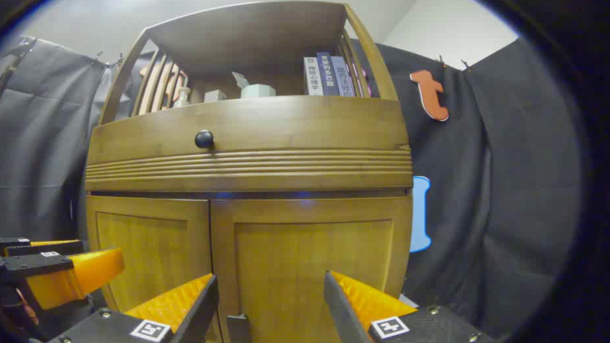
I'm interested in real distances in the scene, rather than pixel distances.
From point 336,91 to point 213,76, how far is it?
43.5 cm

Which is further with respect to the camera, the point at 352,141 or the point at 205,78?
the point at 205,78

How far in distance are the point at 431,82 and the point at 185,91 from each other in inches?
34.93

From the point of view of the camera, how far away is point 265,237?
9.13 inches

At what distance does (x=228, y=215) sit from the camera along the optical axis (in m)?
0.23

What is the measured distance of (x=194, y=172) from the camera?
23.5 cm

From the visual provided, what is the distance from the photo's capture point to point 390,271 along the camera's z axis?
23.1cm

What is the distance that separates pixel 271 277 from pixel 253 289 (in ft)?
0.10

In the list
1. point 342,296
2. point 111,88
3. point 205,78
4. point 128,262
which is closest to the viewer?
point 342,296

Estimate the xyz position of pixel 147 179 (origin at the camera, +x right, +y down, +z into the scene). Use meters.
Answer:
(-0.210, 0.008, 0.226)

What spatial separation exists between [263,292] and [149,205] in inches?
7.98

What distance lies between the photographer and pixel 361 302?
101 millimetres

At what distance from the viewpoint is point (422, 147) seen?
72.3 centimetres

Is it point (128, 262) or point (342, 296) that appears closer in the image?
point (342, 296)

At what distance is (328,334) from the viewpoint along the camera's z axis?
0.21 m

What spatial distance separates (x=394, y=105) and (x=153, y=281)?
45.4 centimetres

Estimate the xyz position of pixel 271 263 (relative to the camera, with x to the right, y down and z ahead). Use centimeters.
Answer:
(-3.7, 12.5, 22.8)

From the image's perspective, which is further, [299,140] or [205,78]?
[205,78]

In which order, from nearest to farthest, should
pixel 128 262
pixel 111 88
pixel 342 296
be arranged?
1. pixel 342 296
2. pixel 128 262
3. pixel 111 88

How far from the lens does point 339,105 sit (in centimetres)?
26.7

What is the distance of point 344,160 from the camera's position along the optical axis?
0.25 metres

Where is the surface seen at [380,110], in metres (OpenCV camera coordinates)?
(0.107, -0.097, 0.270)

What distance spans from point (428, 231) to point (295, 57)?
0.85 m
